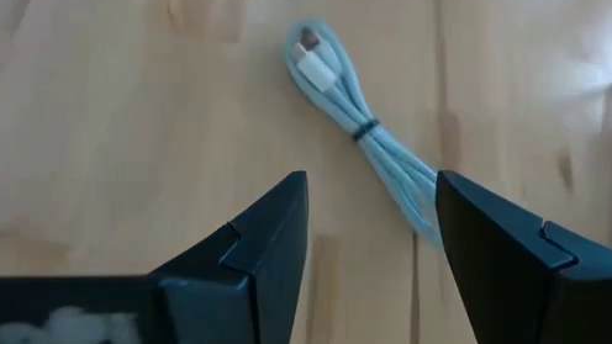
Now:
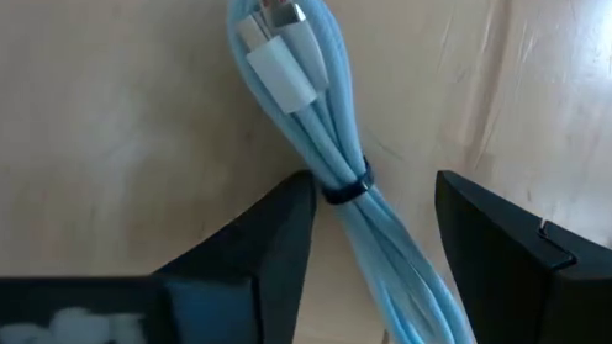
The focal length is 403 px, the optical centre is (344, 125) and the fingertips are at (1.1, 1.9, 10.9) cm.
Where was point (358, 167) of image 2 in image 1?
[367, 116]
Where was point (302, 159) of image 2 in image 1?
[334, 119]
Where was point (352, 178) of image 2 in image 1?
[364, 120]
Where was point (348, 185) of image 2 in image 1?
[363, 125]
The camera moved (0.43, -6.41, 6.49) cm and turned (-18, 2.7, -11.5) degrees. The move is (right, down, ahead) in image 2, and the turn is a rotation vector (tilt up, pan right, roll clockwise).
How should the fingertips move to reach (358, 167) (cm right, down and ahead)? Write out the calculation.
Match in image 1: (367, 116)
Lens distortion: small
Corrected for the turn = (367, 116) rotated by (18, -2.7, 11.5) degrees = (363, -12)
Shift in y = -12 - 167 = -179 px
Pixels from centre = -12 - 125 = -137 px
Depth = (focal length × move down - pixels from centre × move ahead) / shift = (403 × (-6.41) - (-137) × 6.49) / (-179) = (-2583.23 - (-889.13)) / (-179) = -1694.1 / (-179) = 9.5 cm
Right of the camera = (x - centre x) × depth / focal length = (358 - 344) × 9.5 / 403 = 0.3 cm
Down from the camera = (y - centre y) × depth / focal length = (167 - 125) × 9.5 / 403 = 1.0 cm
From the fingertips = (right, down, depth) - fingertips = (0.3, 1.0, 9.5) - (1.1, 1.9, 10.9) = (-0.8, -0.9, -1.4) cm
Is that point where the fingertips would close? maybe
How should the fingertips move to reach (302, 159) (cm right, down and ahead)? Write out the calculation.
Match in image 1: (334, 119)
Lens distortion: small
Corrected for the turn = (334, 119) rotated by (18, -2.7, 11.5) degrees = (329, -16)
Shift in y = -16 - 159 = -175 px
Pixels from centre = -16 - 125 = -141 px
Depth = (focal length × move down - pixels from centre × move ahead) / shift = (403 × (-6.41) - (-141) × 6.49) / (-175) = (-2583.23 - (-915.09)) / (-175) = -1668.14 / (-175) = 9.5 cm
Right of the camera = (x - centre x) × depth / focal length = (302 - 344) × 9.5 / 403 = -1.0 cm
Down from the camera = (y - centre y) × depth / focal length = (159 - 125) × 9.5 / 403 = 0.8 cm
From the fingertips = (right, down, depth) - fingertips = (-1.0, 0.8, 9.5) - (1.1, 1.9, 10.9) = (-2.1, -1.1, -1.4) cm
Is that point where the fingertips would close? maybe
